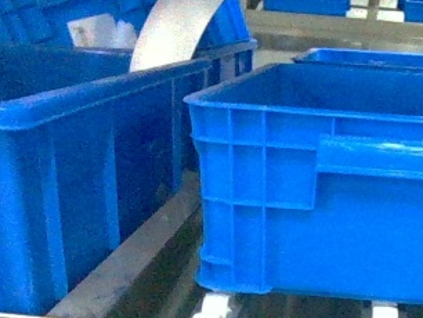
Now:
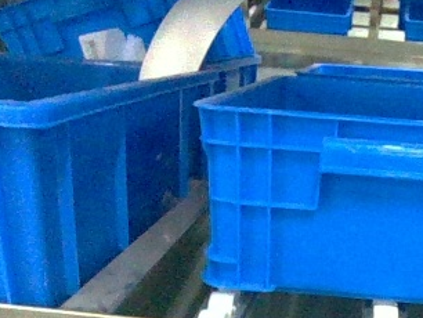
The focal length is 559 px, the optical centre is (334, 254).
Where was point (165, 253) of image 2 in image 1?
[157, 253]
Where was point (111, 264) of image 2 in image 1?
[100, 266]
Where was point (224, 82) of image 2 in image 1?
[218, 69]
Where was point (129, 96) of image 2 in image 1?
[117, 89]
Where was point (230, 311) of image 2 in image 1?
[224, 314]
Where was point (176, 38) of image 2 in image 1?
[167, 25]
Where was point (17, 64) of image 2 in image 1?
[3, 52]
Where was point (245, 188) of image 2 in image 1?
[238, 187]
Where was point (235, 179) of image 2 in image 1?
[228, 177]
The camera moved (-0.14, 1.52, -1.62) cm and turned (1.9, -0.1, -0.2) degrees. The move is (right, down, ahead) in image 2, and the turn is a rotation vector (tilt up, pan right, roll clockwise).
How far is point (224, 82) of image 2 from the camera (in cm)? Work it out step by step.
In image 1: (218, 69)
Lens distortion: small
Corrected for the turn = (218, 69) rotated by (-1.9, 0.1, 0.2) degrees = (221, 89)
Disparity in y = 89 - 82 = 7 px, too small to triangulate
Depth by eye ~ 88.9 cm
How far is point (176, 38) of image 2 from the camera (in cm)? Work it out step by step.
In image 1: (167, 25)
Lens distortion: small
Corrected for the turn = (167, 25) rotated by (-1.9, 0.1, 0.2) degrees = (171, 46)
Disparity in y = 46 - 38 = 8 px, too small to triangulate
Depth by eye ~ 75.4 cm
